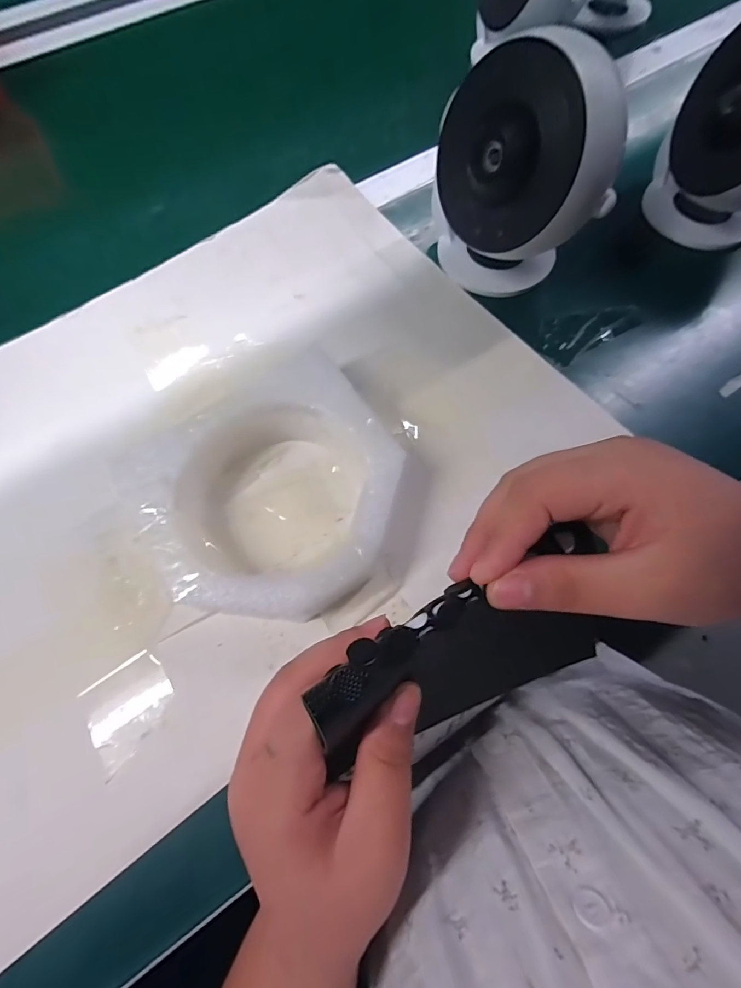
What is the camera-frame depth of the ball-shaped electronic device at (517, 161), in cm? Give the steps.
Edge pixels: (529, 27), (529, 289)
Real size across the view ≈ 17.7 cm
Size in the image = 289 - 27 = 262 px
Focal length ≈ 430 px
Distance from the camera = focal length · real size / size in the image = 430 · 17.7 / 262 = 29.0 cm
